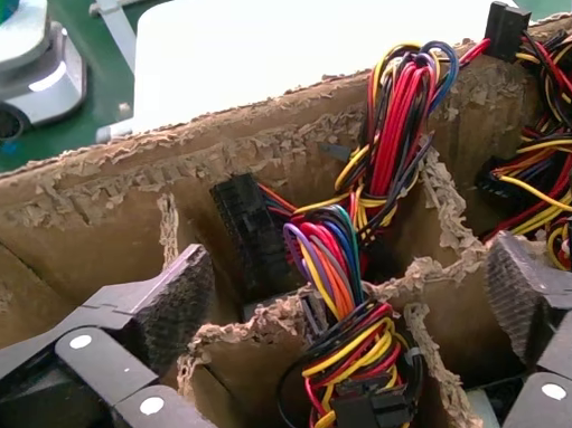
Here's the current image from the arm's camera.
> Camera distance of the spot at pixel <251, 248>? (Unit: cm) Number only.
22.2
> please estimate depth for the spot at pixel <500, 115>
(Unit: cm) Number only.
23.7
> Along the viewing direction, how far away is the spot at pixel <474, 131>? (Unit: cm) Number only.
24.2
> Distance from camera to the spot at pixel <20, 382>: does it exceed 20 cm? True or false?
false
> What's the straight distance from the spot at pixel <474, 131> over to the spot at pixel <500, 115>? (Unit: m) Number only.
0.015
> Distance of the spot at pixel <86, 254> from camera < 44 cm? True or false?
true
